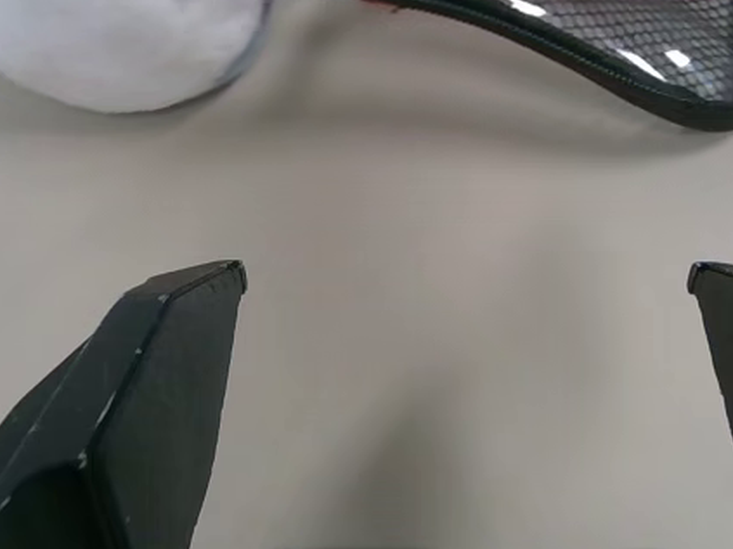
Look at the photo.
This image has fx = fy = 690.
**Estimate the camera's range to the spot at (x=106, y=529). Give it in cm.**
6.5cm.

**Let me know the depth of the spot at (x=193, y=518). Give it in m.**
0.082m.

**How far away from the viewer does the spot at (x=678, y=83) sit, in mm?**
172mm.

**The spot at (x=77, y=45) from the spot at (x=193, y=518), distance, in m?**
0.145m.

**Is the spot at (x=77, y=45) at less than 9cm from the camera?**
Nope.

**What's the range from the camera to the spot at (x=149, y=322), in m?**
0.074m.

